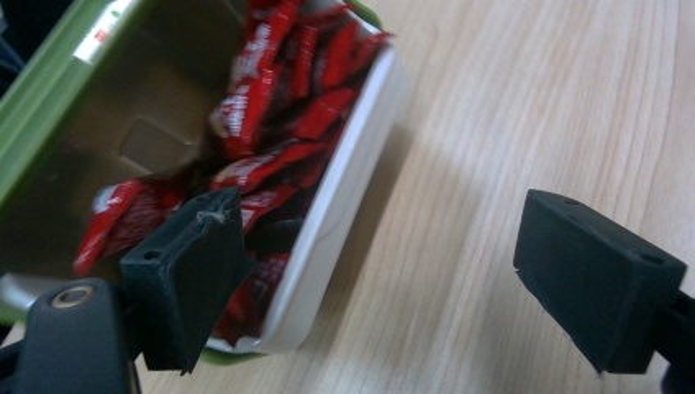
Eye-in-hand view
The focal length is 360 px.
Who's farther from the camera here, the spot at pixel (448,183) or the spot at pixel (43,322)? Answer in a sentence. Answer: Measured from the camera, the farther of the spot at pixel (448,183) and the spot at pixel (43,322) is the spot at pixel (448,183).
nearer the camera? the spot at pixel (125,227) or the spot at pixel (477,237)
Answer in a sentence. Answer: Out of the spot at pixel (125,227) and the spot at pixel (477,237), closest to the camera is the spot at pixel (125,227).
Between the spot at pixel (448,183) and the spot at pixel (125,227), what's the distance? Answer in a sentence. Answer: The straight-line distance between the spot at pixel (448,183) and the spot at pixel (125,227) is 13.5 cm.
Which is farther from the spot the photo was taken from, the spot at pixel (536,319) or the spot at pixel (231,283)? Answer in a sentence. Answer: Between the spot at pixel (536,319) and the spot at pixel (231,283), the more distant from the lens is the spot at pixel (536,319).
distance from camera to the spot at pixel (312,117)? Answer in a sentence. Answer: In this image, the depth of the spot at pixel (312,117) is roughly 13.7 cm.
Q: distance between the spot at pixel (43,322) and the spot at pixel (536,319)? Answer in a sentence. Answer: As the crow flies, the spot at pixel (43,322) to the spot at pixel (536,319) is 14.1 cm.
